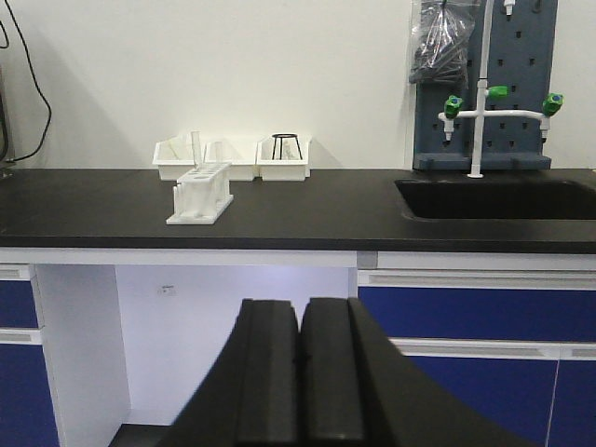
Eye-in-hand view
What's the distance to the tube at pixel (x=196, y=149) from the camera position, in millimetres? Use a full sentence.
The tube at pixel (x=196, y=149) is at a depth of 1092 millimetres.
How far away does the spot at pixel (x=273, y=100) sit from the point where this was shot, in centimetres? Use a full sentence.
The range from the camera to the spot at pixel (x=273, y=100) is 155.5 centimetres.
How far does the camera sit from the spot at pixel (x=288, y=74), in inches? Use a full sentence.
The spot at pixel (x=288, y=74) is at a depth of 60.2 inches.
